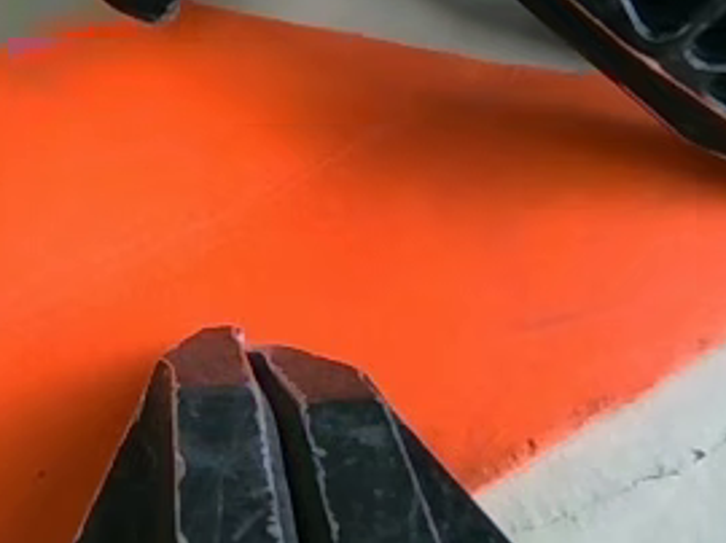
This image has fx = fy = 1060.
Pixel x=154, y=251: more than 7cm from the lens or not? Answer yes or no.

yes

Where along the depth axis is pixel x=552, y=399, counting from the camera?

The camera is 10.9cm from pixel x=552, y=399.

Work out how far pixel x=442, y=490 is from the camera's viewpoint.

Roughly 7.4cm from the viewpoint.

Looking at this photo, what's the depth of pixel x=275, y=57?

Its depth is about 13.3cm.

